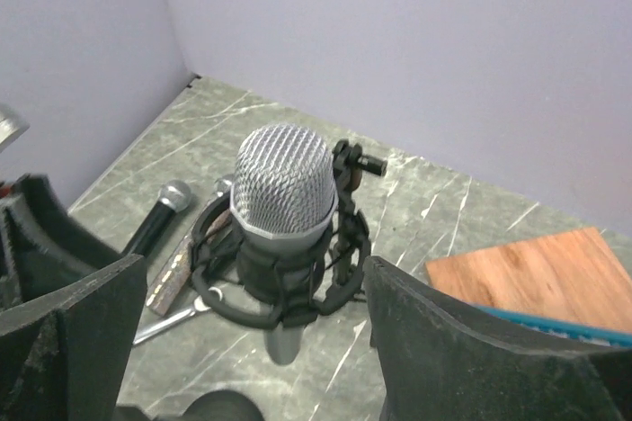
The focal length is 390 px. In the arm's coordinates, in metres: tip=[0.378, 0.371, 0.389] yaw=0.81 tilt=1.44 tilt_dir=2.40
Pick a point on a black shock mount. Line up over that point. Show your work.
Black shock mount: pixel (347, 270)
Spot straight below the gripper: (273, 306)
Error right in the picture ≈ 0.037 m
Error up in the picture ≈ 0.020 m
Picture right, in the arm's axes = (cos(yaw), sin(yaw)) = (cos(0.81), sin(0.81)) = (0.689, 0.724)
Picture up, in the arm's axes = (-sin(yaw), cos(yaw)) = (-0.724, 0.689)
Move = error right · picture right + error up · picture up = 0.037 · (0.689, 0.724) + 0.020 · (-0.724, 0.689) = (0.011, 0.041) m
Target = tip + move = (0.378, 0.371) + (0.011, 0.041) = (0.389, 0.412) m
Length of the move = √(0.011² + 0.041²) = 0.042 m
Lined up to begin with (within 0.02 m)? 0.042 ≥ 0.02, so no
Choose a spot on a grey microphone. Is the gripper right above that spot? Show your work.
Grey microphone: pixel (281, 206)
Spot straight below the gripper: (273, 306)
Error right in the picture ≈ 0.011 m
Error up in the picture ≈ 0.023 m
Picture right, in the arm's axes = (cos(yaw), sin(yaw)) = (cos(0.81), sin(0.81)) = (0.689, 0.724)
Picture up, in the arm's axes = (-sin(yaw), cos(yaw)) = (-0.724, 0.689)
Move = error right · picture right + error up · picture up = 0.011 · (0.689, 0.724) + 0.023 · (-0.724, 0.689) = (-0.009, 0.024) m
Target = tip + move = (0.378, 0.371) + (-0.009, 0.024) = (0.369, 0.395) m
Length of the move = √((-0.009)² + 0.024²) = 0.026 m
Lined up (within 0.02 m)? 0.026 ≥ 0.02, so no
